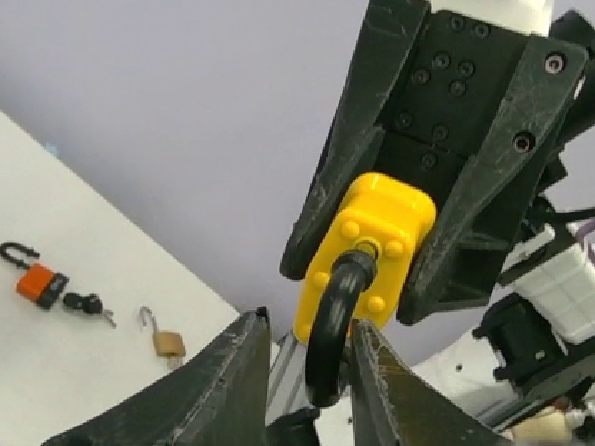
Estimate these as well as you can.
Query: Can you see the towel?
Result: No.
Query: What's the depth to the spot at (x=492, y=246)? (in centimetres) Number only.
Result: 22.1
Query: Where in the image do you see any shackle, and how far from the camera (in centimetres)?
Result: (x=338, y=320), 13.6 cm
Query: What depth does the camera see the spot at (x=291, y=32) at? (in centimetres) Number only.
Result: 78.8
